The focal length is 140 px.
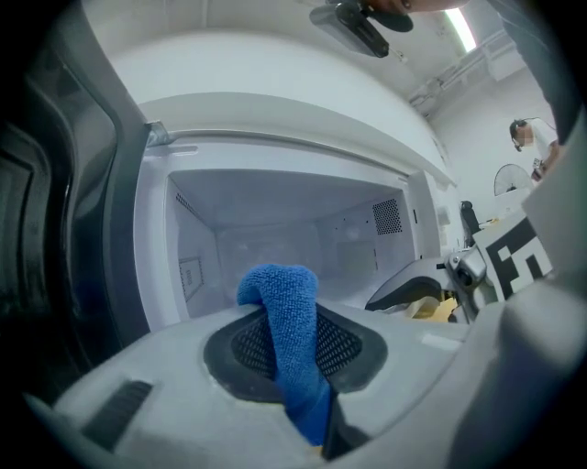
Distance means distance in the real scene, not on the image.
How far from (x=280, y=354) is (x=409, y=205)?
25.6 centimetres

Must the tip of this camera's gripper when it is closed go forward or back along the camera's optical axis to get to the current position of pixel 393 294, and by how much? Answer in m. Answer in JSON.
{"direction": "forward", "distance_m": 0.025}

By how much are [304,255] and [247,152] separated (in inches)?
13.62

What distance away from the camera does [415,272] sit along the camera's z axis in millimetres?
126

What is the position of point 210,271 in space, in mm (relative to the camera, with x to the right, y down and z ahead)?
(-173, 83, 258)

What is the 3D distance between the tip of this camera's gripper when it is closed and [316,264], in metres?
0.311

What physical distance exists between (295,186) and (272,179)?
0.031 meters

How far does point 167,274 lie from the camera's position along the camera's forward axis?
65mm

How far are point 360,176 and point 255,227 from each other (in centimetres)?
27.9

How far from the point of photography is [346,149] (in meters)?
0.127

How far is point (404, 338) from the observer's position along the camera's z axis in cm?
4.2

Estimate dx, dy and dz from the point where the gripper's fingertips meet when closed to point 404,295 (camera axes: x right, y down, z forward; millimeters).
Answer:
(122, 22, 20)

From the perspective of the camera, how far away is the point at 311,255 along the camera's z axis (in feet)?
1.348

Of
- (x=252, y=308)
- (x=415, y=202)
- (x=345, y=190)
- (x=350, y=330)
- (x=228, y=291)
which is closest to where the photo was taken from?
(x=350, y=330)

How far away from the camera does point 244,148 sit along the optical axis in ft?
0.291

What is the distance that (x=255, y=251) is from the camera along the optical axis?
352 millimetres

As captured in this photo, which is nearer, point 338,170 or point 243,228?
point 338,170

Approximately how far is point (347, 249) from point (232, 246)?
278 millimetres

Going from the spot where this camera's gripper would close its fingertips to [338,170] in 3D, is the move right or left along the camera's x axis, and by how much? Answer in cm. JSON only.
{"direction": "right", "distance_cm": 3.6}

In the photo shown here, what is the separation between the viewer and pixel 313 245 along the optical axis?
41.5 centimetres

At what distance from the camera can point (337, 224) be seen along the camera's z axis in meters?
0.334

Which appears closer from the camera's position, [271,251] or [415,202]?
[415,202]

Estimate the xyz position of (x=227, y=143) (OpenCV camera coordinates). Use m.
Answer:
(-0.047, -0.064, 0.084)

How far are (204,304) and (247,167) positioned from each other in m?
0.229

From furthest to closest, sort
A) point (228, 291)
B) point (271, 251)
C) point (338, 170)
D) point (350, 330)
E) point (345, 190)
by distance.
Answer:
point (271, 251) → point (228, 291) → point (345, 190) → point (338, 170) → point (350, 330)

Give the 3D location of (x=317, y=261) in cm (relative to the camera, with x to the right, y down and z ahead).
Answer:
(7.4, 9.0, 41.3)
